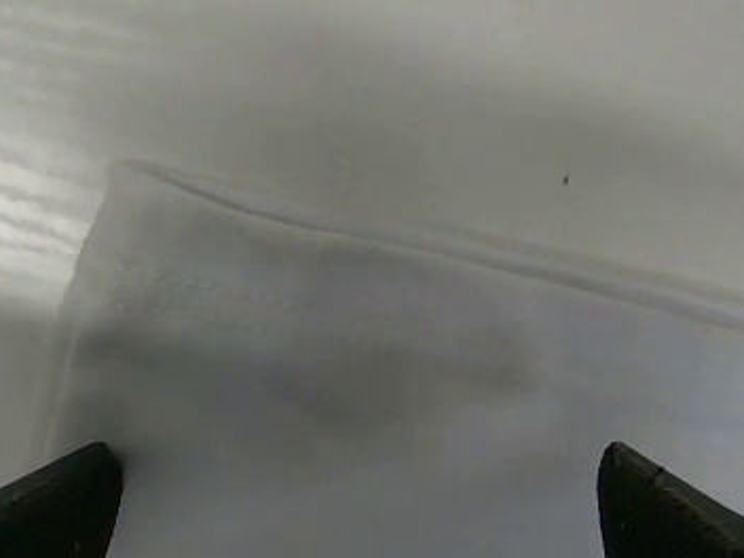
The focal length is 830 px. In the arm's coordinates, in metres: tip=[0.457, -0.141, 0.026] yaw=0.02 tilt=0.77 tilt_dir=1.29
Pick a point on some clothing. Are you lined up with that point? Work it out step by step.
Clothing: pixel (343, 356)
Where the gripper would land if lowered vertically: (335, 438)
Offset right in the picture ≈ 0.002 m
Offset up in the picture ≈ 0.016 m
Picture right, in the arm's axes = (cos(yaw), sin(yaw)) = (cos(0.02), sin(0.02)) = (1.000, 0.020)
Picture up, in the arm's axes = (-sin(yaw), cos(yaw)) = (-0.020, 1.000)
Move = offset right × picture right + offset up × picture up = 0.002 × (1.000, 0.020) + 0.016 × (-0.020, 1.000) = (0.002, 0.016) m
Target = tip + move = (0.457, -0.141) + (0.002, 0.016) = (0.459, -0.125) m
Length of the move = √(0.002² + 0.016²) = 0.016 m
Lined up (within 0.02 m)? 0.016 < 0.02, so yes
